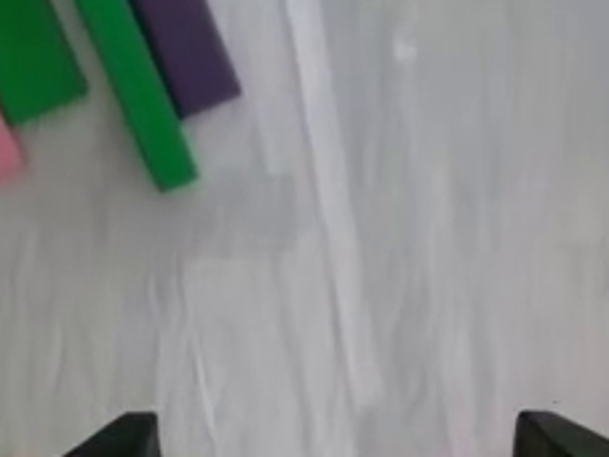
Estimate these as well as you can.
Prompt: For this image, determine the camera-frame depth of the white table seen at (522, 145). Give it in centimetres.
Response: 33.4 cm

